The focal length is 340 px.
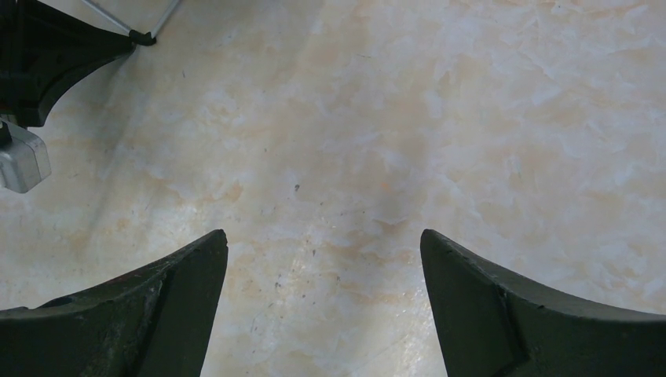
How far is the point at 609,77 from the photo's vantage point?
267mm

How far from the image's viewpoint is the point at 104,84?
33.4 cm

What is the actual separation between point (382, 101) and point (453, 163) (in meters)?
0.080

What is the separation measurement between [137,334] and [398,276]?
0.222 meters

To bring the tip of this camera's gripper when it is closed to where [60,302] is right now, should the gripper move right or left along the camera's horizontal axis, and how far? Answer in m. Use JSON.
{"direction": "left", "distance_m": 0.055}

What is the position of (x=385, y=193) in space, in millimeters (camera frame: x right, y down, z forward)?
(43, 2, 282)

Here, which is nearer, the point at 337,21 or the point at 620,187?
the point at 620,187

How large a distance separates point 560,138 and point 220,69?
0.299 meters

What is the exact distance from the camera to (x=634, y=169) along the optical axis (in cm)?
25.7

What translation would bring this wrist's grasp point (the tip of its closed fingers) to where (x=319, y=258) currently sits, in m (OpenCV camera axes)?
(-0.008, 0.036, 0.134)

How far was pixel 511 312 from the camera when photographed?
2.87 inches

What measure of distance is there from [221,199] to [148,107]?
0.119m

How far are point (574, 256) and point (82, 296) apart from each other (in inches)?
11.85

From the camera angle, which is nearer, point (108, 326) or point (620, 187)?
point (108, 326)

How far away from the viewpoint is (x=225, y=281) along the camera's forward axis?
29.2 centimetres

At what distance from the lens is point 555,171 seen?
0.265 m

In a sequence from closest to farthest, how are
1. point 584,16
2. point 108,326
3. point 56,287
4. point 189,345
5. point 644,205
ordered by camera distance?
point 108,326 < point 189,345 < point 644,205 < point 584,16 < point 56,287

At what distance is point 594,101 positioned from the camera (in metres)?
0.267

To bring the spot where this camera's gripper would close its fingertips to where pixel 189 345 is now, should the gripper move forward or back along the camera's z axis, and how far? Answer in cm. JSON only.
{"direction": "back", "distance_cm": 4.6}

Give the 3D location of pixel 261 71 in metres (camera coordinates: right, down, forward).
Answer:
(-0.066, -0.110, 0.311)

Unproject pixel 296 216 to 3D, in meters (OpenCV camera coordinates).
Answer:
(-0.031, 0.022, 0.290)

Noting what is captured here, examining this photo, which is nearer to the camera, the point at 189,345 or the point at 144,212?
the point at 189,345

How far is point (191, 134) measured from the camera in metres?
0.313

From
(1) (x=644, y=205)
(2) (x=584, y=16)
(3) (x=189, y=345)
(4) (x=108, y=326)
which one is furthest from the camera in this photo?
(2) (x=584, y=16)

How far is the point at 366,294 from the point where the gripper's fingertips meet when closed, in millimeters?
144

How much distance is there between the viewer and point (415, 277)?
0.887 ft

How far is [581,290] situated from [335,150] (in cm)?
21.8
